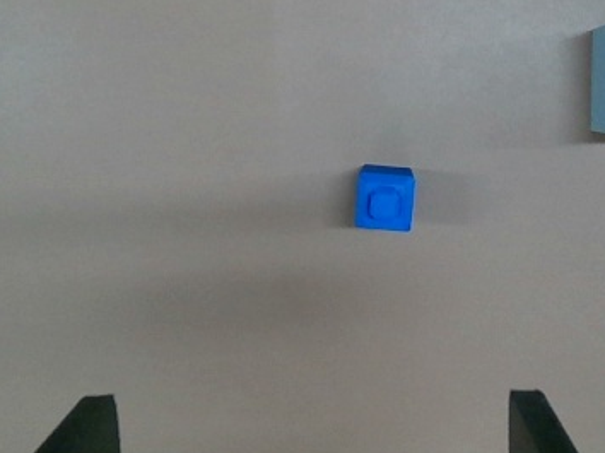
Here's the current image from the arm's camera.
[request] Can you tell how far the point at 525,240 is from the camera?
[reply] 23 inches.
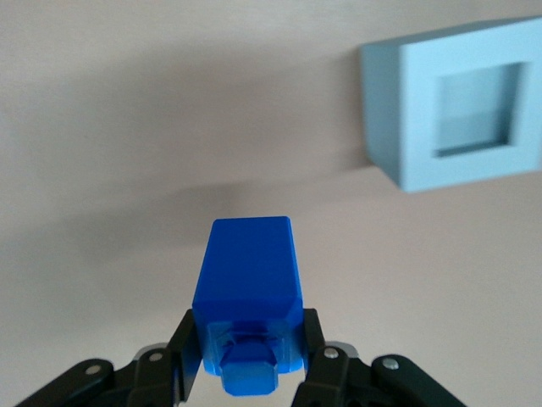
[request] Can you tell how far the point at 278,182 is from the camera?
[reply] 12 inches.
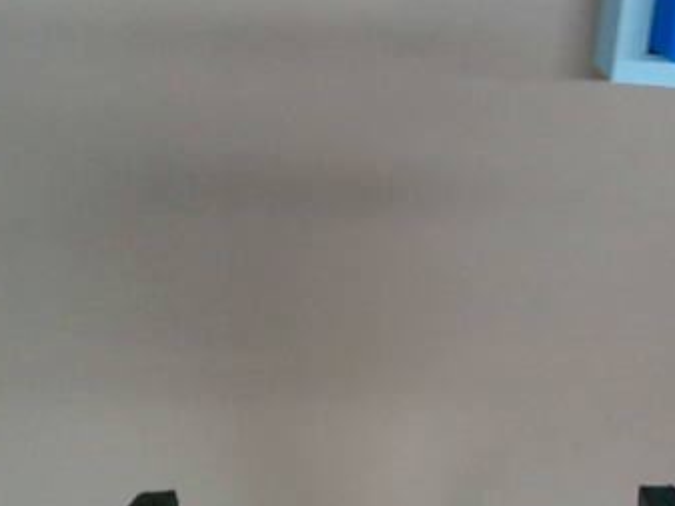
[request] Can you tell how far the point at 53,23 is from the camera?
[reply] 24 inches.
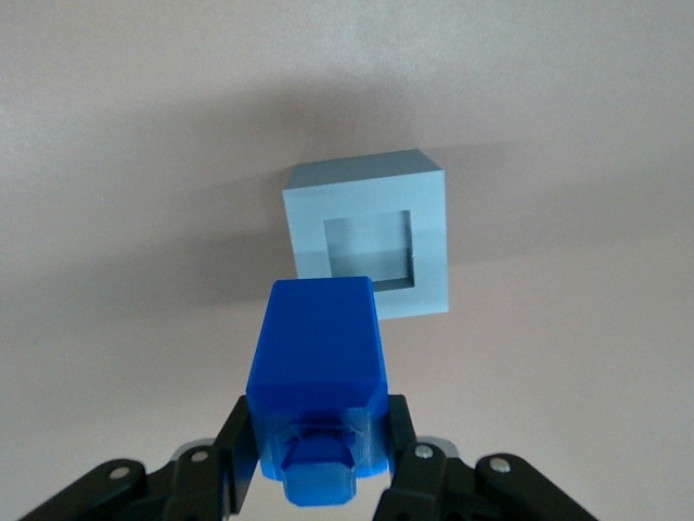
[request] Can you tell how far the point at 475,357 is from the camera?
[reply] 15 inches.
